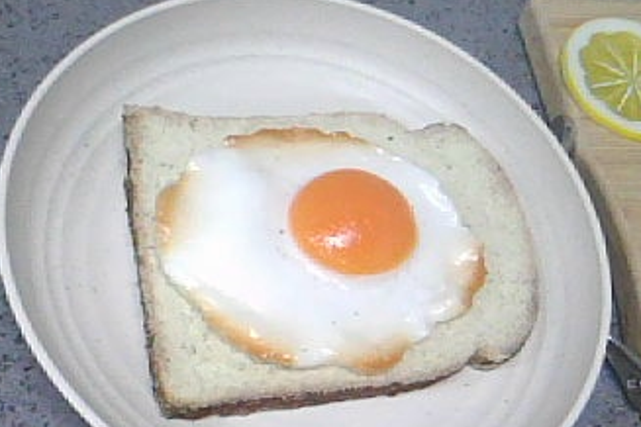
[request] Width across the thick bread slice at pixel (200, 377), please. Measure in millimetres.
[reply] 135 mm
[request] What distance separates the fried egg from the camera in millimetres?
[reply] 303 mm
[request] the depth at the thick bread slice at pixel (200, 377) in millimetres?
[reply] 284 mm
